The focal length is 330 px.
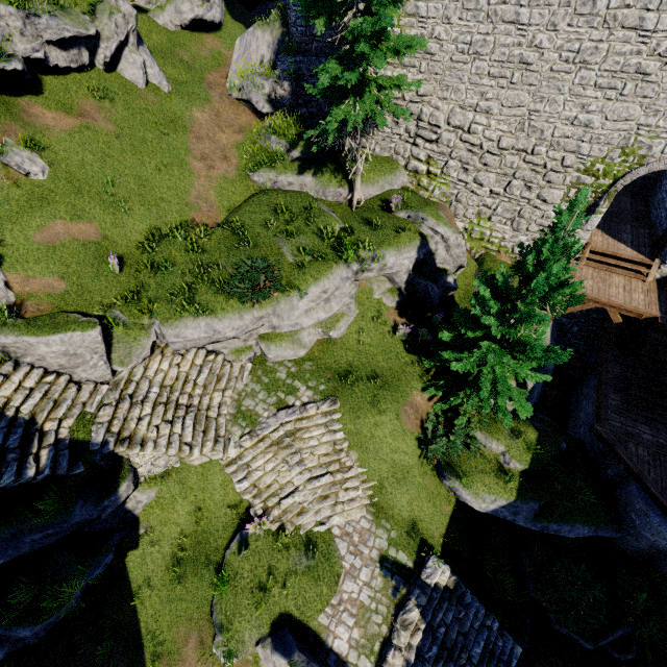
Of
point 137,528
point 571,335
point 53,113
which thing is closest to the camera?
point 137,528

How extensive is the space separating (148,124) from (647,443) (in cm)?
2287

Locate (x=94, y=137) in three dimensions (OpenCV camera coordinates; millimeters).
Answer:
(-9200, -7557, 12828)

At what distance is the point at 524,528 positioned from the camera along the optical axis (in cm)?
1283

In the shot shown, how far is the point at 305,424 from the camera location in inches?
452

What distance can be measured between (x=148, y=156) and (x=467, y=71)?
1306cm

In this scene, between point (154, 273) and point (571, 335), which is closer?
point (154, 273)

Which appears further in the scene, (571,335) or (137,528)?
(571,335)

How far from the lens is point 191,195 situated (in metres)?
14.2

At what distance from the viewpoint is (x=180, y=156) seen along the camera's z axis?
14.5m

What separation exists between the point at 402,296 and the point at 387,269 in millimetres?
1602

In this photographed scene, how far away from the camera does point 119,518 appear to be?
998 cm

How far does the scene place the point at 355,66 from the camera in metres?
10.3

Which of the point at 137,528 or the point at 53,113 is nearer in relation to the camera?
the point at 137,528

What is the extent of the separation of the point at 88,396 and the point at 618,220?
23.0 metres

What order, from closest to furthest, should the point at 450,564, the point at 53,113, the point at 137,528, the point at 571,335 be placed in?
the point at 137,528
the point at 450,564
the point at 53,113
the point at 571,335

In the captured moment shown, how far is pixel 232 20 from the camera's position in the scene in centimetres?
2030

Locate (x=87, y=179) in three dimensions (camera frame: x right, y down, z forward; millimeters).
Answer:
(-9042, -5639, 12234)

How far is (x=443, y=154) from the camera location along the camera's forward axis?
14469 millimetres

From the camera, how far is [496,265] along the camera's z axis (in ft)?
51.0

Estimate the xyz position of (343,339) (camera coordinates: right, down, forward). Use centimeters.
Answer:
(39, 23, 1310)

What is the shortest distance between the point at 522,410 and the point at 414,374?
385 cm

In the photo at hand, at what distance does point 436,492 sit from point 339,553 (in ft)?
13.1
